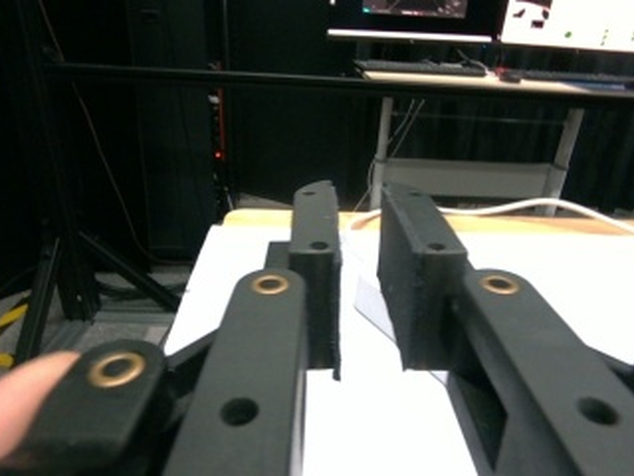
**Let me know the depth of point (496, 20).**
1519 millimeters

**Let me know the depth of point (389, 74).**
1380 millimeters

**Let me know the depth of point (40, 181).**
1164 millimeters

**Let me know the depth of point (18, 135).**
1132 millimeters

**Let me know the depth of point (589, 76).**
1456 millimeters

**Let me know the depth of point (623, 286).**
376 millimeters

